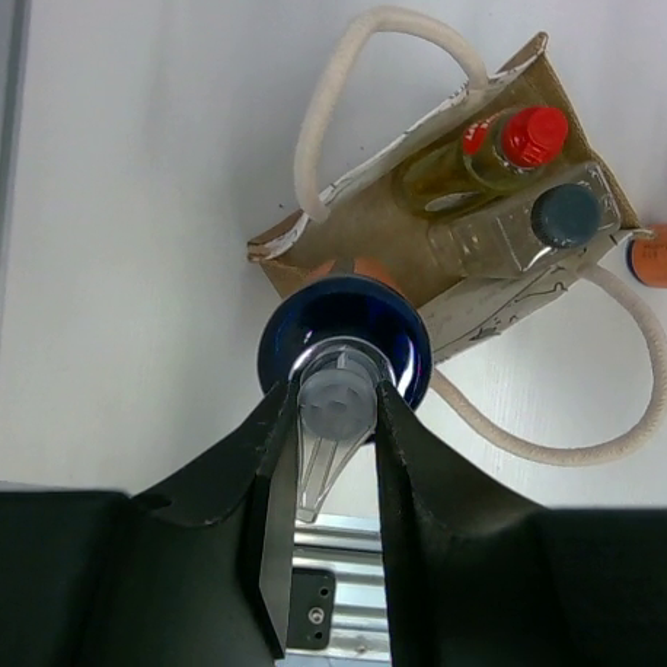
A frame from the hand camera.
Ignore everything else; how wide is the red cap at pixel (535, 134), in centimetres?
Approximately 3.2 cm

